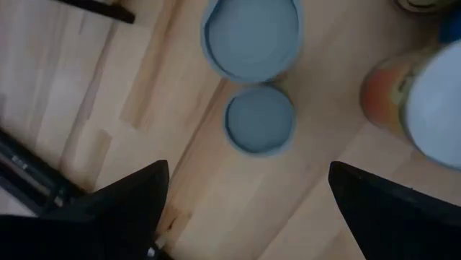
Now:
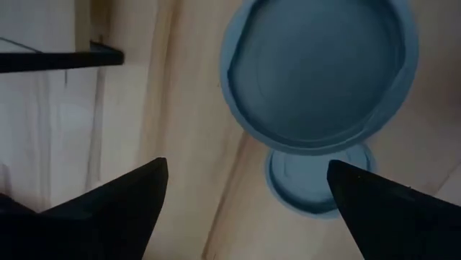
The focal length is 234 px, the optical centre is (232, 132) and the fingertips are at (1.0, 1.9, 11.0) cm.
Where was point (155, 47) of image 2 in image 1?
[161, 17]
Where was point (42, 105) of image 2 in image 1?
[54, 52]
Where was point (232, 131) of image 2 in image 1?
[207, 85]
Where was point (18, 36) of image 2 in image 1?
out of view
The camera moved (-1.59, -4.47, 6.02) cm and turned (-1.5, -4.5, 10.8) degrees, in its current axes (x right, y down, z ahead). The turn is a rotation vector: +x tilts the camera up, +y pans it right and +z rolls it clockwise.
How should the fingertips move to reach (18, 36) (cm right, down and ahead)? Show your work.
Match in image 1: out of view, so can't triangulate
Depth by eye ~ 16.4 cm
Right of the camera ~ -15.2 cm
Down from the camera ~ -6.8 cm
From the fingertips = (right, down, depth) - fingertips = (-15.2, -6.8, 16.4) - (1.0, 1.9, 11.0) = (-16.2, -8.7, 5.4) cm
Between the fingers? no
